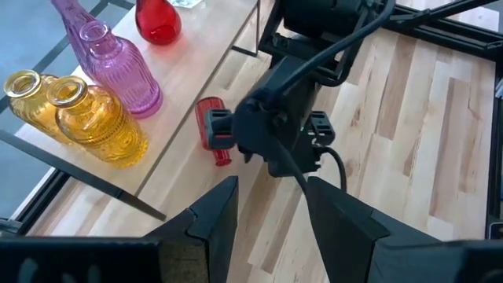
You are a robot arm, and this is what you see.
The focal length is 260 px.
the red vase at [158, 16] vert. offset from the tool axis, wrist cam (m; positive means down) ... -0.105
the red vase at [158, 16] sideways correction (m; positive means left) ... +0.154
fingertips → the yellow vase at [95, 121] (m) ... 0.218
